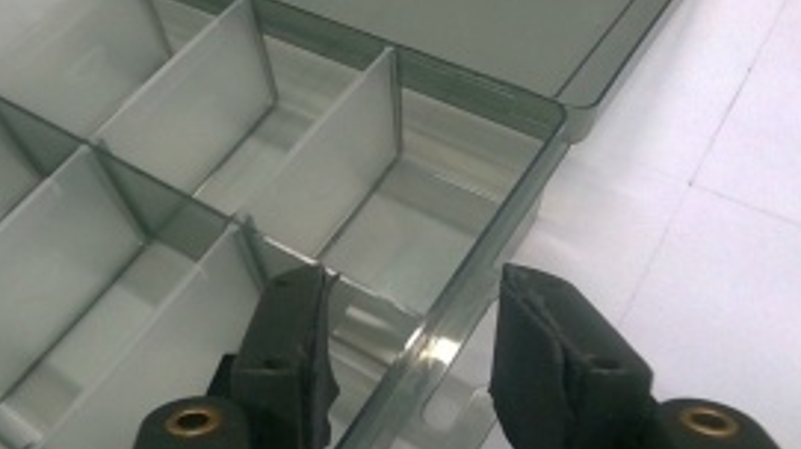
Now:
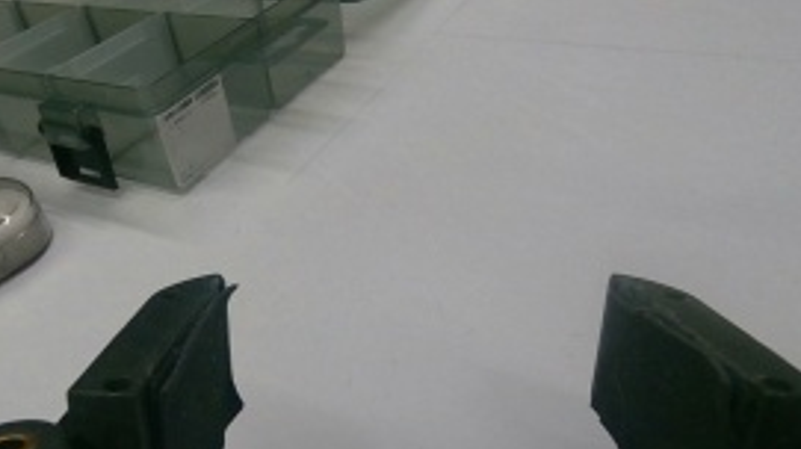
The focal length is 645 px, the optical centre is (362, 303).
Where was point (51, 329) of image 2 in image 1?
out of view
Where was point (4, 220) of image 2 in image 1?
out of view
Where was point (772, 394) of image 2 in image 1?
on the gripper
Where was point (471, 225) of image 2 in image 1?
out of view
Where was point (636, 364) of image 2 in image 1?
on the gripper
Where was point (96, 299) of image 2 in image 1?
out of view
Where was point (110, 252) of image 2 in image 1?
out of view
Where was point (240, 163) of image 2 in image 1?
out of view
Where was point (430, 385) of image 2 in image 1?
out of view
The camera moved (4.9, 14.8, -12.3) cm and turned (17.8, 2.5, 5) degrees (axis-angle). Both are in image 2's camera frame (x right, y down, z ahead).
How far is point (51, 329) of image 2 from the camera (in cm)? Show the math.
Match in image 1: out of view, so can't triangulate
Depth ≈ 19.2 cm
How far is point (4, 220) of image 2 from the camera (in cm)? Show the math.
Match in image 1: out of view, so can't triangulate
Depth ≈ 20.7 cm
